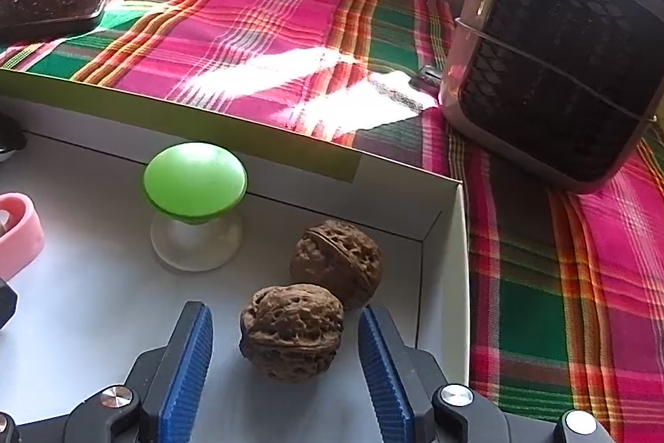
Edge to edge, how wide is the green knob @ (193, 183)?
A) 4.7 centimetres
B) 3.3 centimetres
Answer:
B)
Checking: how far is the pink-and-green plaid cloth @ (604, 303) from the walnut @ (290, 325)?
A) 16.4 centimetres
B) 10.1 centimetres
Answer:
A)
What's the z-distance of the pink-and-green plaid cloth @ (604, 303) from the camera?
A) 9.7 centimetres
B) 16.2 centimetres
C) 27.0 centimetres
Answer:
B)
